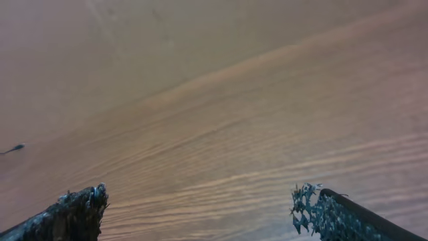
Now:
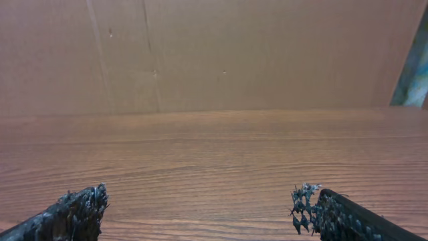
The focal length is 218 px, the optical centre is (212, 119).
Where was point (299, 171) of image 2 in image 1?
[358, 93]
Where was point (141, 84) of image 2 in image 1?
[161, 58]
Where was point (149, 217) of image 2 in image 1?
[207, 180]
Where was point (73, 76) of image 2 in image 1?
[98, 72]
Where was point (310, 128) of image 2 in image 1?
[358, 43]
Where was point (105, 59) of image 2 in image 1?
[119, 45]
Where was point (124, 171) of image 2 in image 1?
[171, 144]
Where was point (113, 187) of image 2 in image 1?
[166, 162]
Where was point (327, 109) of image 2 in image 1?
[375, 14]
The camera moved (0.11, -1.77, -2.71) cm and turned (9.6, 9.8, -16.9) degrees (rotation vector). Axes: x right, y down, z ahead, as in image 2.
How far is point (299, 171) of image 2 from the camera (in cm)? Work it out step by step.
Same point in image 1: (358, 93)
Lens distortion: small
Without the rotation = (358, 93) rotated by (-9.6, -9.8, 16.9) degrees = (307, 165)
Disparity in x = 307 - 299 = 8 px, too small to triangulate
Depth: about 37.4 cm
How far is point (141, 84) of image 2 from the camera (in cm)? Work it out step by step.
Same point in image 1: (161, 58)
Lens distortion: small
Without the rotation = (161, 58) rotated by (-9.6, -9.8, 16.9) degrees = (138, 76)
Disparity in y = 76 - 84 = -8 px, too small to triangulate
Depth: about 61.0 cm
